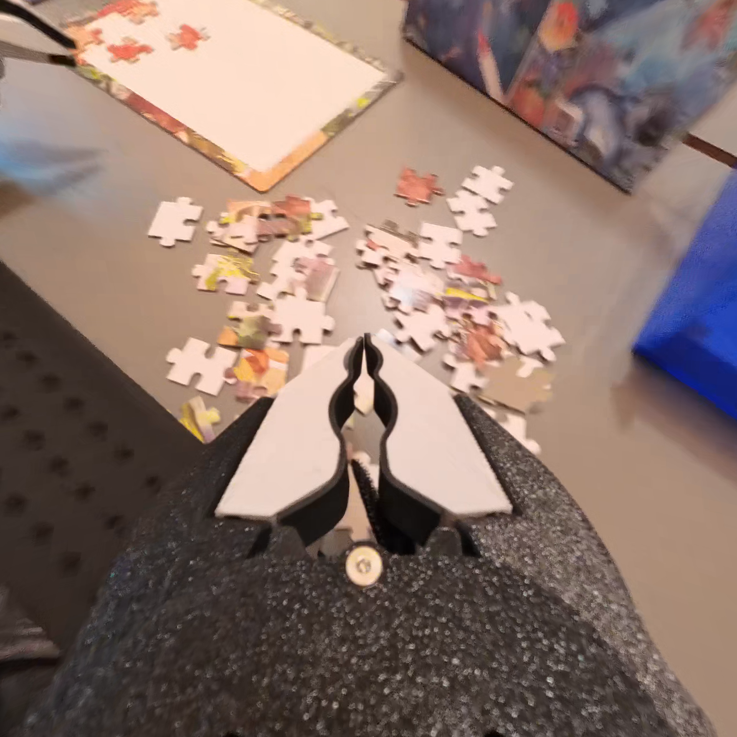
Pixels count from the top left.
**Please identify which of pixel (x=549, y=452) and the tray at pixel (x=259, y=91) is nearest the camera.**
pixel (x=549, y=452)

**How much is the distance from the tray at pixel (x=259, y=91) to pixel (x=572, y=627) in centimeters? Just the number.**
42.0

**How much distance separates the camera from pixel (x=572, y=627) in centimeters? Just the number.**
4.5

**Find the real distance, not the image one, between pixel (x=24, y=76) and pixel (x=549, y=452). Use centimeters. Just the number.**
54.9

**How far away from the viewer does pixel (x=30, y=150) sit in centimeters? Just the number.**
25.7

